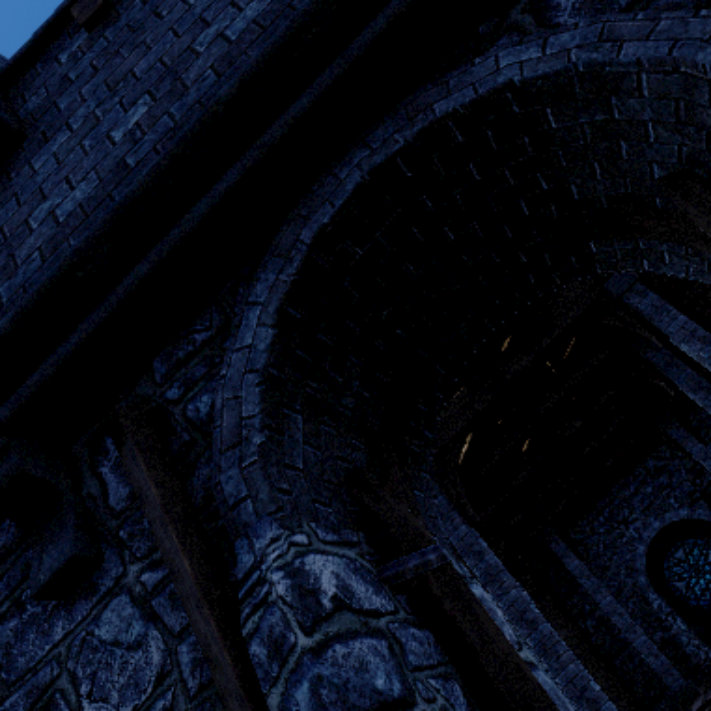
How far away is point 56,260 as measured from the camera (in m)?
3.77

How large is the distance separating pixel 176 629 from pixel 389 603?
39.7 inches

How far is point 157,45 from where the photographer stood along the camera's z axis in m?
4.13

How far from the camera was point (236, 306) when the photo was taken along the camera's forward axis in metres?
3.56

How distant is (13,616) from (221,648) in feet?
5.50

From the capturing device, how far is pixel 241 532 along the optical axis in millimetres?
2885

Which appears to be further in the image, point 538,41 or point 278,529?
point 538,41

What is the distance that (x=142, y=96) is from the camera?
398 centimetres

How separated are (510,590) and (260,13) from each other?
778 centimetres

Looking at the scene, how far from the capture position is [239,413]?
10.3 feet

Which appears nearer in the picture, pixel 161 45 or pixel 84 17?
pixel 161 45

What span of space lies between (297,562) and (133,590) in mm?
1065

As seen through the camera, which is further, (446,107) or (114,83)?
(114,83)

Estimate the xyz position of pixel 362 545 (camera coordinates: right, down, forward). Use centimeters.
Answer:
(6, 103, 323)

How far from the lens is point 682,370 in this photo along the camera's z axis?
10444 mm

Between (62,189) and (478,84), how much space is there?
2.66 metres

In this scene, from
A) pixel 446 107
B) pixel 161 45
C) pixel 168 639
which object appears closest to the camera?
pixel 168 639

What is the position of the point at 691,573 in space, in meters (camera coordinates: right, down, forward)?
(10.61, 6.89, 17.39)

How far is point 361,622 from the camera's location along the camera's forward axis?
8.41ft

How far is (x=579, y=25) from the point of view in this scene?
2882 millimetres

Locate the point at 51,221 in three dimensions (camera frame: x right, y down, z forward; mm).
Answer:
(-1816, -817, 3973)

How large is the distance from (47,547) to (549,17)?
390 cm

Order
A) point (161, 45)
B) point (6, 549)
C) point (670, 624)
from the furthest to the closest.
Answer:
point (670, 624) → point (161, 45) → point (6, 549)
